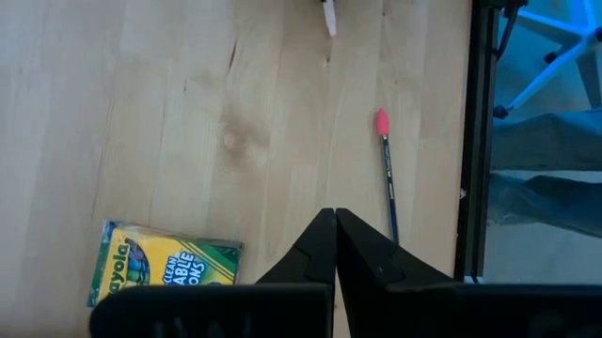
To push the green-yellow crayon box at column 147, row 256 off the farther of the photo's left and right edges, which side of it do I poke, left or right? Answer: Left.
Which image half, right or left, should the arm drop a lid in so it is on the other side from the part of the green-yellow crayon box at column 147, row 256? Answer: Right.
